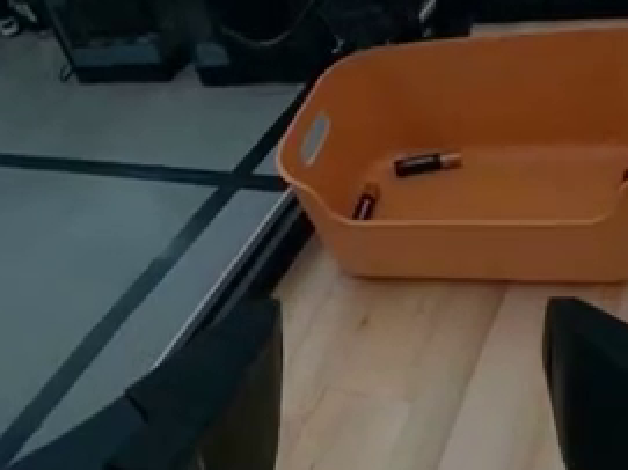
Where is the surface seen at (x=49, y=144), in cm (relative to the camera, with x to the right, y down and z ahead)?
(-94.2, -32.5, 269.7)

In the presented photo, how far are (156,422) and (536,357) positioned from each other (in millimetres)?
308

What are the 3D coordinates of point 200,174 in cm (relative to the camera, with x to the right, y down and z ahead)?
(-33.8, -18.2, 225.2)

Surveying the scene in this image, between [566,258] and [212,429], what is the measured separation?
322mm

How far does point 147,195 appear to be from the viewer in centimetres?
224.8

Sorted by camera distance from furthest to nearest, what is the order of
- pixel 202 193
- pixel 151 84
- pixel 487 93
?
pixel 151 84 > pixel 202 193 > pixel 487 93

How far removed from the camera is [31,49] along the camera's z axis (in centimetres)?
355.1

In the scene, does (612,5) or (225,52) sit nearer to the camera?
(612,5)

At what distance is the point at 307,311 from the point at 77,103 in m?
2.720

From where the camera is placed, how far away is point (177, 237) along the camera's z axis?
2030 millimetres

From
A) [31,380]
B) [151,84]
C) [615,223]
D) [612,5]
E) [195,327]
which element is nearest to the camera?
[615,223]

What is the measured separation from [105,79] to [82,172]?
2.432ft

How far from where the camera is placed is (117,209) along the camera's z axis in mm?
2220

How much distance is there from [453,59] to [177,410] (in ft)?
1.297

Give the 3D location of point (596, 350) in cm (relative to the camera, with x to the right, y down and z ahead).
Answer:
(3.3, 1.3, 8.7)

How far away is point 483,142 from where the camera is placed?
1.517 feet

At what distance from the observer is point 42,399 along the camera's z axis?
1686mm

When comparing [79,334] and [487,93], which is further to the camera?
[79,334]

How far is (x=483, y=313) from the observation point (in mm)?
382

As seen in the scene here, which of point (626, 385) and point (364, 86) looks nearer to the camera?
point (626, 385)

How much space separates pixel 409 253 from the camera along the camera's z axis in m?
0.393

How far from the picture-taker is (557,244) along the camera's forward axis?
0.356m

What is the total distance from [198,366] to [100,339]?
70.40 inches
